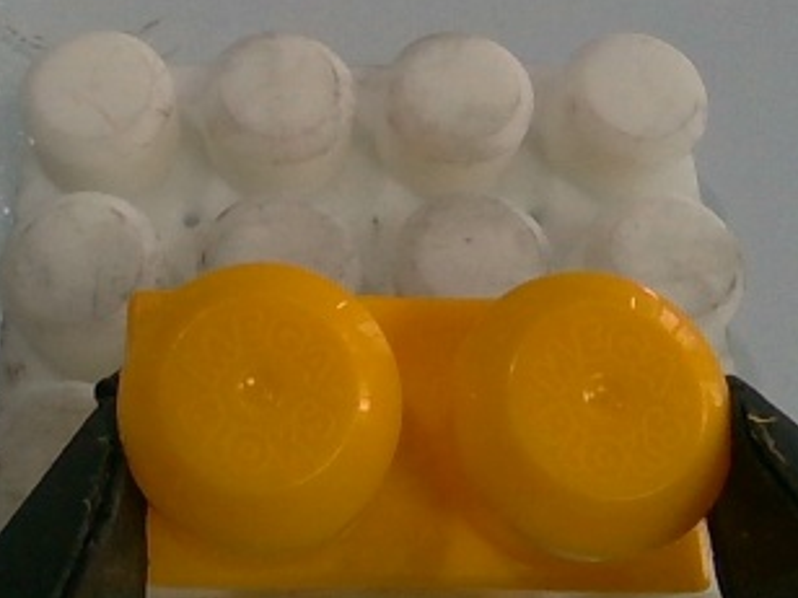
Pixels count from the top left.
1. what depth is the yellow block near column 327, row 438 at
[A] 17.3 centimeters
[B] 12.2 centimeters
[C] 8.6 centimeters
C
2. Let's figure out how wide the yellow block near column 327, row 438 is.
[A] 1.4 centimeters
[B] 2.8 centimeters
B
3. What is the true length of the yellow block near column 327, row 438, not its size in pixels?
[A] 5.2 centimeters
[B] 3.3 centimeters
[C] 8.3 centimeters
A
